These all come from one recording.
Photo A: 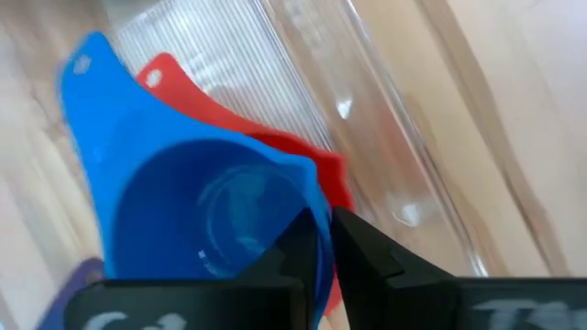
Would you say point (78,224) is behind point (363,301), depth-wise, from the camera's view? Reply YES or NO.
YES.
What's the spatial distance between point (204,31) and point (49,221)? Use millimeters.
My estimate is 181 millimetres.
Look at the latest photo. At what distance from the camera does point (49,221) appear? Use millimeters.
220 millimetres from the camera.
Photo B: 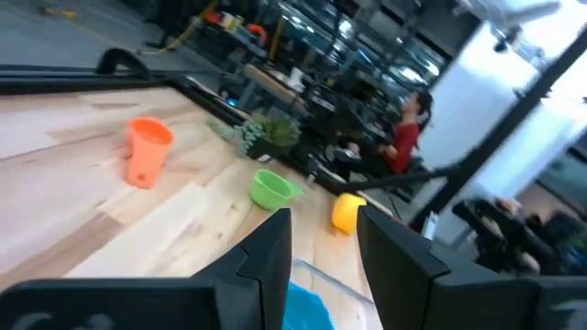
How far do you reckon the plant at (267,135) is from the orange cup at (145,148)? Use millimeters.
That's roughly 268 millimetres.
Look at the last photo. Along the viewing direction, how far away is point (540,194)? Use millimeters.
About 4231 millimetres.
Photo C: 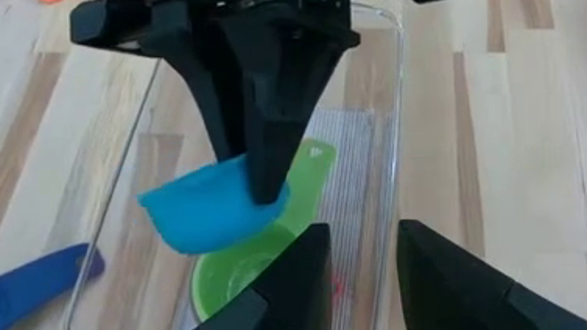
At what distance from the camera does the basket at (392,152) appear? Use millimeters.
Roughly 395 millimetres from the viewpoint.
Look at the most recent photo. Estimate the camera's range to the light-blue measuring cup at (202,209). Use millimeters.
Estimated at 203 millimetres.
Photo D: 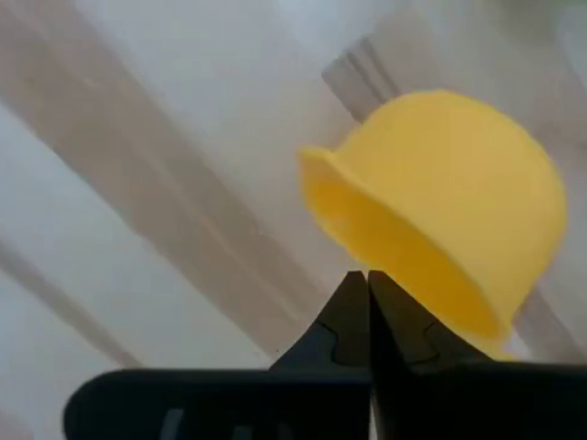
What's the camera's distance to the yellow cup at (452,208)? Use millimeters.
I'd say 96 millimetres.
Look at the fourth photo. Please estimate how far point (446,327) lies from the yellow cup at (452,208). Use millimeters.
37 millimetres
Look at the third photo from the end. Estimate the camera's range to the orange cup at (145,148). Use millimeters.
398 millimetres.
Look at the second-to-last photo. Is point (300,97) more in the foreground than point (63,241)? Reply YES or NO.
YES.
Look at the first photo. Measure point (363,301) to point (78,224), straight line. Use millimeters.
Best guess: 230 millimetres.
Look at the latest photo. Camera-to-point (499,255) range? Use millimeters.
The depth is 98 millimetres.
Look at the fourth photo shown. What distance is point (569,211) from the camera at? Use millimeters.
It's about 175 millimetres away.
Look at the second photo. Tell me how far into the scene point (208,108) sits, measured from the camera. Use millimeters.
754 millimetres, roughly.
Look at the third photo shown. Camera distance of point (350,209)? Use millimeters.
About 378 millimetres from the camera.
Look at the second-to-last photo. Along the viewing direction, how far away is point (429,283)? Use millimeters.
Around 81 millimetres.
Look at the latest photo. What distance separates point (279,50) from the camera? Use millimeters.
Point (279,50) sits about 146 millimetres away.
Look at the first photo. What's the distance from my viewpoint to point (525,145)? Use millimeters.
I'd estimate 178 millimetres.
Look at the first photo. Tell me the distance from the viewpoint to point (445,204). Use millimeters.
It's 185 millimetres away.
